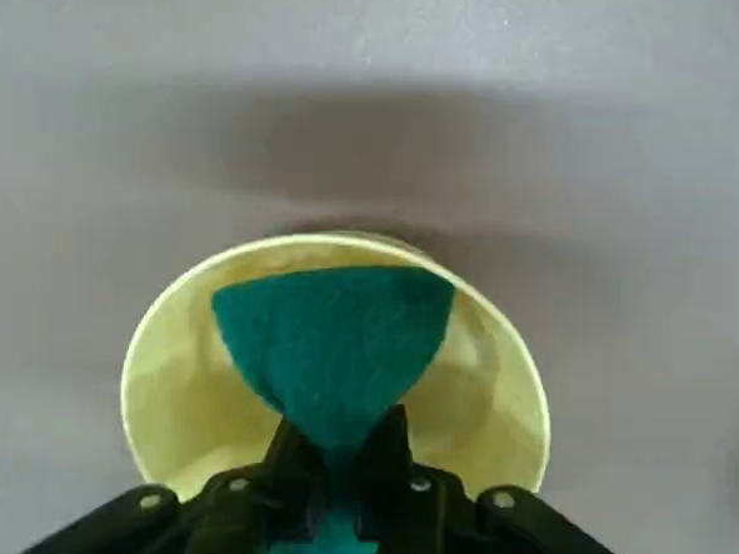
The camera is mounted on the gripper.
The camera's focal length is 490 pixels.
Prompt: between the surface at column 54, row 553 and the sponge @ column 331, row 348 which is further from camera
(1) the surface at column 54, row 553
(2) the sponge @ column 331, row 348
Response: (2) the sponge @ column 331, row 348

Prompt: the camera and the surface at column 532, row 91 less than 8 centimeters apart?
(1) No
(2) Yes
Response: (1) No

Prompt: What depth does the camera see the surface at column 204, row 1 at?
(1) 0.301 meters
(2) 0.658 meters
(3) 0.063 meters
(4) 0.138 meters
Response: (4) 0.138 meters

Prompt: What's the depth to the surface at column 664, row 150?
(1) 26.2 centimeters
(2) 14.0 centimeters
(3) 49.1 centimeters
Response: (2) 14.0 centimeters

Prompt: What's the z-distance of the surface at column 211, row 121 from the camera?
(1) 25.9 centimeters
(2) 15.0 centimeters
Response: (2) 15.0 centimeters

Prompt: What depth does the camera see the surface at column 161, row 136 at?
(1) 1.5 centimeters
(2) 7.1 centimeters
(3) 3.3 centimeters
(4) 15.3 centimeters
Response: (4) 15.3 centimeters

